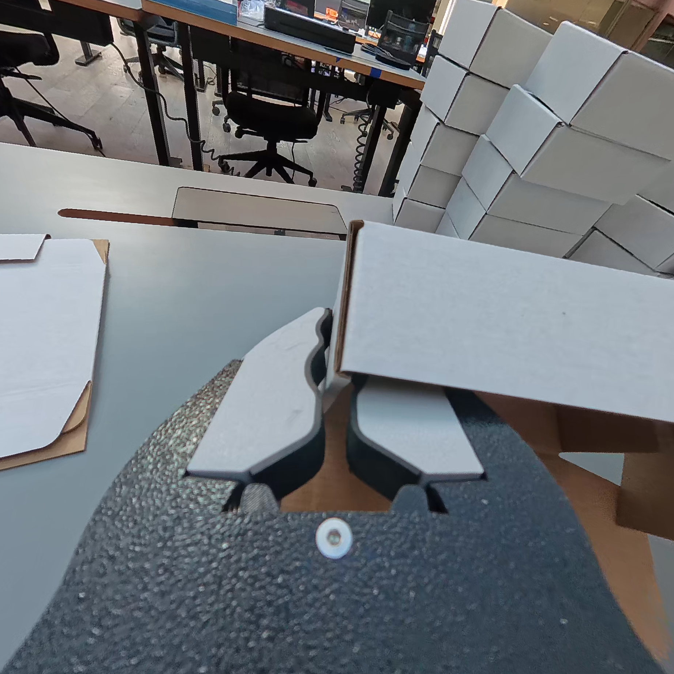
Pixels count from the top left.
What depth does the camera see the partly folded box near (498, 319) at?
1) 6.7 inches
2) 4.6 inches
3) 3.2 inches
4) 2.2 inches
3
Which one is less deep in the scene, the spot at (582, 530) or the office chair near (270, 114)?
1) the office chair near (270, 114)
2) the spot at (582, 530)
2
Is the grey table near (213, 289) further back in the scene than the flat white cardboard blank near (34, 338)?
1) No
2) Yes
2
